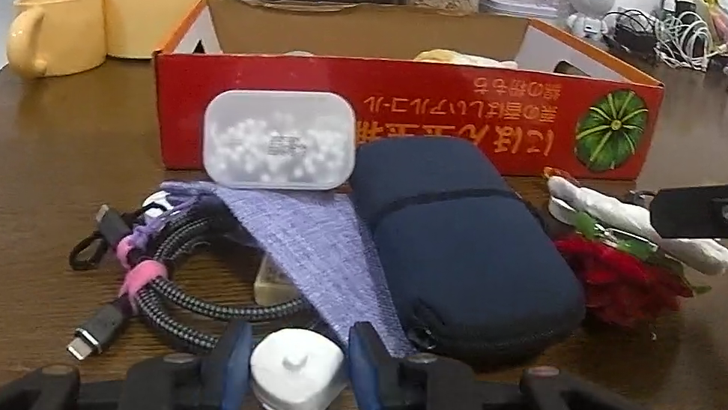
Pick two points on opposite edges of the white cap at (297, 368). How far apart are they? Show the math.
True size ≈ 2.3 cm
Endpoints: (265, 408), (324, 337)
Size in the image = √((324 − 265)² + (408 − 337)²) = 92 px
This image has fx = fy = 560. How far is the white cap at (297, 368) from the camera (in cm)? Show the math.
Depth = focal length × true size / size in the image = 560 × 2.3 / 92 = 14.0 cm
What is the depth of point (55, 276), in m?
0.237
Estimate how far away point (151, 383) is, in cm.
9.2
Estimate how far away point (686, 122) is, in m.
0.496
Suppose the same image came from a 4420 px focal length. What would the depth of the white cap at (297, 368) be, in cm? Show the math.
Depth = focal length × true size / size in the image = 4420 × 2.3 / 92 = 110.5 cm
